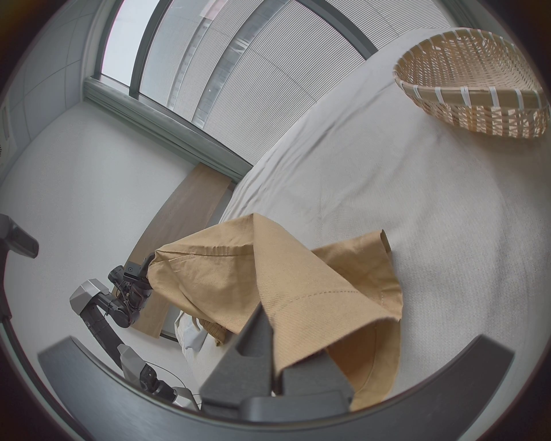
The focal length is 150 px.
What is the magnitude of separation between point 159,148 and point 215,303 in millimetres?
1716

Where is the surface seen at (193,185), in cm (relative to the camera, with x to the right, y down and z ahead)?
(-74.3, -32.8, 124.0)

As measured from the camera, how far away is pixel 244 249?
0.568 feet

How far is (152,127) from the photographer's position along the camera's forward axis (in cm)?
102.8

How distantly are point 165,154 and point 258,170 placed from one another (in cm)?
107.1

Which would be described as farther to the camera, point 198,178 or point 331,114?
point 198,178

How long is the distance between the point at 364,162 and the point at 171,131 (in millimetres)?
1579

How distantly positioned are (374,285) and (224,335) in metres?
0.350

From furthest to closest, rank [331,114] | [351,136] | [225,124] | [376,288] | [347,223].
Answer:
[225,124], [331,114], [351,136], [347,223], [376,288]

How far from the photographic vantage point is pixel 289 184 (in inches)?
16.89

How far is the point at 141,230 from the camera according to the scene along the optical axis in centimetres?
87.0

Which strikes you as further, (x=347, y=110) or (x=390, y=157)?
(x=347, y=110)

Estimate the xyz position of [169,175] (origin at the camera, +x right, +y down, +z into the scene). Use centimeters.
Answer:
(-97.7, -42.0, 117.2)

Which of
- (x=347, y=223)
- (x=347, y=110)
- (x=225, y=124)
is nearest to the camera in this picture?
(x=347, y=223)

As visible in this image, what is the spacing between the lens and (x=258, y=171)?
98.1 cm

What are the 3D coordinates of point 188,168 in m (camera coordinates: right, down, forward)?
(-0.871, -0.534, 1.331)

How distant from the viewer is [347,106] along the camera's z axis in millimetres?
378

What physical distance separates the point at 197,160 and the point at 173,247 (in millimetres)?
1430

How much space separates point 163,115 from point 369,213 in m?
1.713

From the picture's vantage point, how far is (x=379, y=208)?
163mm

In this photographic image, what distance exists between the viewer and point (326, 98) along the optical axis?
0.661m

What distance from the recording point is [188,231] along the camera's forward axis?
105.4 cm
